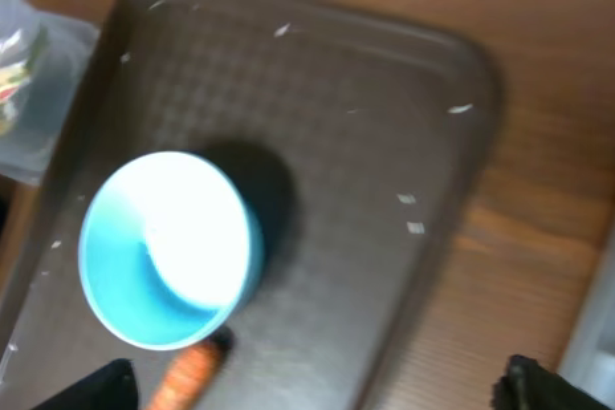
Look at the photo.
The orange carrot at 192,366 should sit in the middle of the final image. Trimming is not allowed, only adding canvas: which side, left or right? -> Left.
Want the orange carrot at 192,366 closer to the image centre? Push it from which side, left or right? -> Left.
